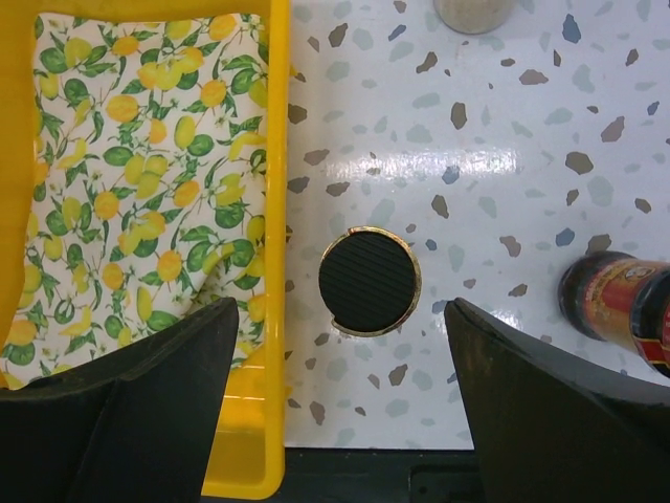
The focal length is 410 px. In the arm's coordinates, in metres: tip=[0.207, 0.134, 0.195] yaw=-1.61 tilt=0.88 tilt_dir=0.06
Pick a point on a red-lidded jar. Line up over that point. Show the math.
Red-lidded jar: pixel (612, 293)
Going straight down, the gripper lands at: (343, 303)
Gap right in the image ~ 0.150 m
Gap up in the image ~ -0.004 m
Image right, in the arm's axes = (cos(yaw), sin(yaw)) = (cos(-1.61), sin(-1.61)) = (-0.039, -0.999)
Image up, in the arm's axes = (-sin(yaw), cos(yaw)) = (0.999, -0.039)
Move = gap right * image right + gap up * image up = 0.150 * (-0.039, -0.999) + (-0.004) * (0.999, -0.039) = (-0.010, -0.150) m
Goal = tip + move = (0.207, 0.134) + (-0.010, -0.150) = (0.197, -0.016) m
Distance to move = sqrt((-0.010)**2 + (-0.150)**2) = 0.150 m
Lined up to begin with (within 0.02 m)? 0.150 >= 0.02, so no
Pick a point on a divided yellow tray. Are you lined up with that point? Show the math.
Divided yellow tray: pixel (245, 468)
Going straight down, the gripper lands at: (343, 303)
Gap right in the image ~ -0.090 m
Gap up in the image ~ -0.139 m
Image right, in the arm's axes = (cos(yaw), sin(yaw)) = (cos(-1.61), sin(-1.61)) = (-0.039, -0.999)
Image up, in the arm's axes = (-sin(yaw), cos(yaw)) = (0.999, -0.039)
Move = gap right * image right + gap up * image up = -0.090 * (-0.039, -0.999) + (-0.139) * (0.999, -0.039) = (-0.135, 0.095) m
Goal = tip + move = (0.207, 0.134) + (-0.135, 0.095) = (0.072, 0.229) m
Distance to move = sqrt((-0.135)**2 + 0.095**2) = 0.165 m
Lined up (within 0.02 m)? 0.165 >= 0.02, so no
